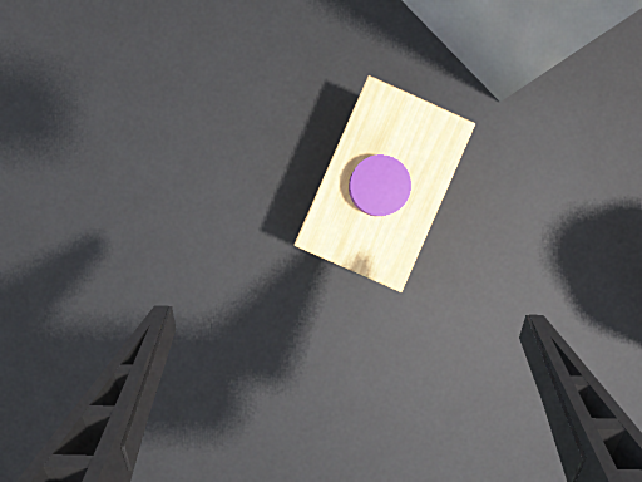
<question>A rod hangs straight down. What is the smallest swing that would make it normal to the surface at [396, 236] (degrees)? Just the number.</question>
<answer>0</answer>
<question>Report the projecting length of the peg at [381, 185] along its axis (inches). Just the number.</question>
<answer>0.3</answer>
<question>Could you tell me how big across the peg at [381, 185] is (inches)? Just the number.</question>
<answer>0.8</answer>
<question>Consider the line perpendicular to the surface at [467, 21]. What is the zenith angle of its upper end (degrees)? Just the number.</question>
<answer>90</answer>
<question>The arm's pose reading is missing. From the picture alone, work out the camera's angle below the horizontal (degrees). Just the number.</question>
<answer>88</answer>
